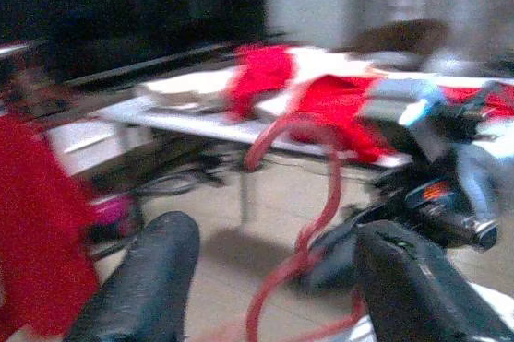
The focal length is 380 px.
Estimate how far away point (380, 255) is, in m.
0.08
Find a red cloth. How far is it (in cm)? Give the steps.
Pixel: (268, 65)
Edges: (230, 82), (285, 82)
Span in the image = 285 − 230 = 55 px
Real span ≈ 12.3 cm
Depth = focal length × real span ÷ span in the image = 380 × 12.3 ÷ 55 = 85.0 cm
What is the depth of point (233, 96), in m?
0.83
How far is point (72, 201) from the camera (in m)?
0.83
